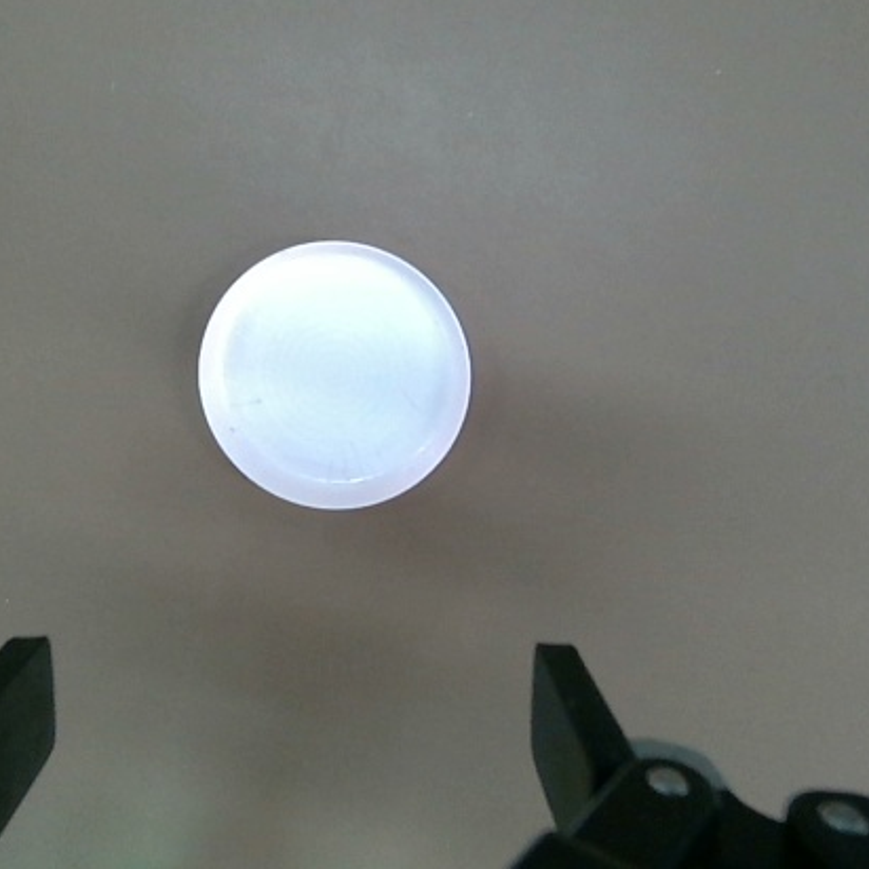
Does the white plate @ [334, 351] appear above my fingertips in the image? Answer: yes
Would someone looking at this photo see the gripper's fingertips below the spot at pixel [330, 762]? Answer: no
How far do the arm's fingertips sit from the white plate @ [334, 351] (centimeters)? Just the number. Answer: 40.3
